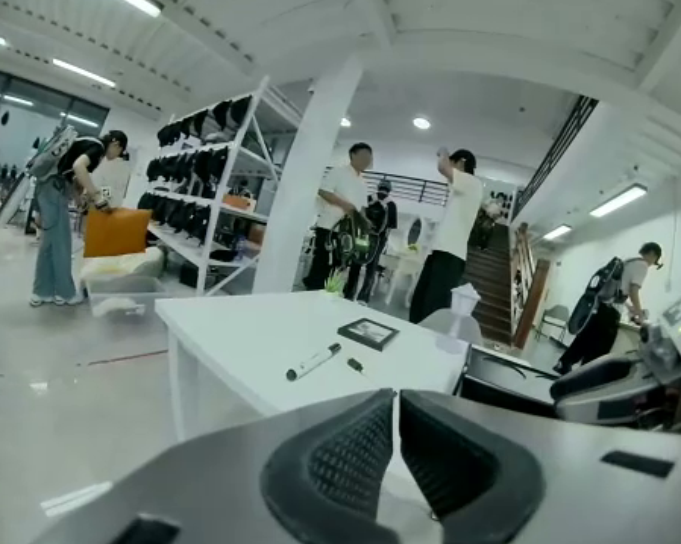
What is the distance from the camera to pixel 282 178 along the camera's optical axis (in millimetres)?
1886

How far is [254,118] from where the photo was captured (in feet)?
4.968

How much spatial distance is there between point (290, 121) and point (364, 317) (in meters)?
1.895

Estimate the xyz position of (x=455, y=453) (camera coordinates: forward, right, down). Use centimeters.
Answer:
(5.7, 3.5, 6.2)

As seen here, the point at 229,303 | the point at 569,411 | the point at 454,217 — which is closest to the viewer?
the point at 569,411

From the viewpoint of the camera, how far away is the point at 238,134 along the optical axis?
149.1 centimetres

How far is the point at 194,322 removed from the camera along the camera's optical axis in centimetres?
40.7

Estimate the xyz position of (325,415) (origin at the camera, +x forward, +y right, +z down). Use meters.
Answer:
(0.077, -0.007, 0.052)

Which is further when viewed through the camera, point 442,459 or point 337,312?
point 337,312

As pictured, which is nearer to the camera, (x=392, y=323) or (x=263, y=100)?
(x=392, y=323)

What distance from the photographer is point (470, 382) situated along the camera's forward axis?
10.49 inches

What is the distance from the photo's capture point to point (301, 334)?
480 mm

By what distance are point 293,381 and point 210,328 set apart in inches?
7.82

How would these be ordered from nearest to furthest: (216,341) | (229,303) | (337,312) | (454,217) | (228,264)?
(216,341)
(229,303)
(337,312)
(454,217)
(228,264)

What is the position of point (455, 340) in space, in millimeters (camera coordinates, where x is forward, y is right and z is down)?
(570, 316, 195)

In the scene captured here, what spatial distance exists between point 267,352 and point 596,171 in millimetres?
3739

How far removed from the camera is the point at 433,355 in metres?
0.509

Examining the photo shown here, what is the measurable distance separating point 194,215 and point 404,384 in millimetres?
1876

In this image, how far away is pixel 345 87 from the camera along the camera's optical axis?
178.8 cm

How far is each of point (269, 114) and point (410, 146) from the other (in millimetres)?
6711

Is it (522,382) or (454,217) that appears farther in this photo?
(454,217)

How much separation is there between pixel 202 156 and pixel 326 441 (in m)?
2.099

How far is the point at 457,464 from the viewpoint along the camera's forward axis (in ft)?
0.185
